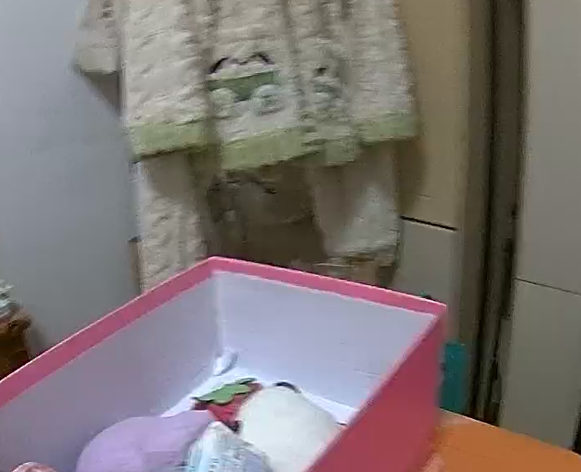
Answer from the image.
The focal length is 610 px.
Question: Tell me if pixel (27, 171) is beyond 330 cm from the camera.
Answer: no

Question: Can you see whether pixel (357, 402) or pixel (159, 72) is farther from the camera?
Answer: pixel (159, 72)

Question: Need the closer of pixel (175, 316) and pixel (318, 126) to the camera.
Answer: pixel (175, 316)

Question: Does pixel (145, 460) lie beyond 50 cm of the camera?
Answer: no

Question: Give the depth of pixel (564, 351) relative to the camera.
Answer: 106.8 cm

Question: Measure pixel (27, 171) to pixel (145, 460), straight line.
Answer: 123.9 cm

